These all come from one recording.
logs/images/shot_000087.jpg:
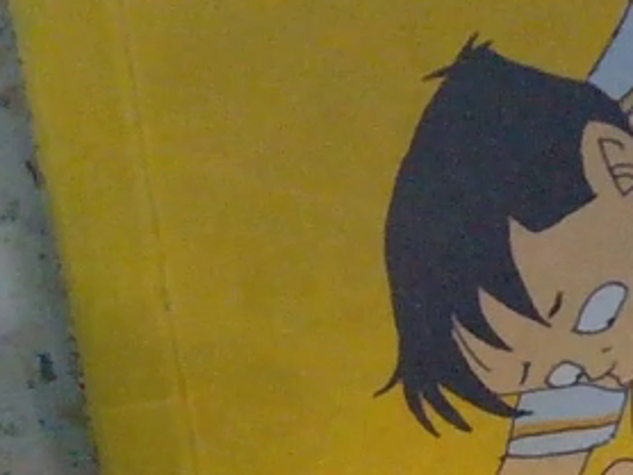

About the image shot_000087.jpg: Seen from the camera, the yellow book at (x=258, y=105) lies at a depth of 77 mm.
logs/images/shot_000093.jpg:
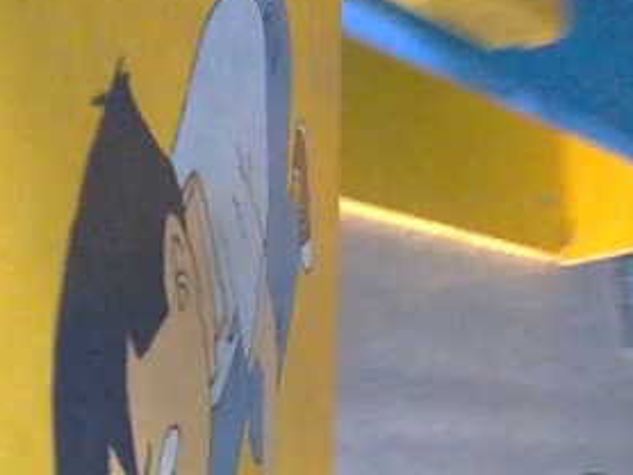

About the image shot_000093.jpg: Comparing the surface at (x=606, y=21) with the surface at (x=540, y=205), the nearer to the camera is the surface at (x=606, y=21).
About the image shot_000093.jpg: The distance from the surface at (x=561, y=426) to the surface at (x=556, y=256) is 109 mm.
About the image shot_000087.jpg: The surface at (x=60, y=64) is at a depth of 72 mm.
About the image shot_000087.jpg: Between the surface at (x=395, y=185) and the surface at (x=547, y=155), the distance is 16 mm.
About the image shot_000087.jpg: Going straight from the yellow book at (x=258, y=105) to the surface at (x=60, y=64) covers 16 mm.
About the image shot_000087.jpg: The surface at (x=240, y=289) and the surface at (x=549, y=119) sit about 34 mm from each other.
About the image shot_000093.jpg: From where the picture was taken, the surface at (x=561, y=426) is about 554 mm away.
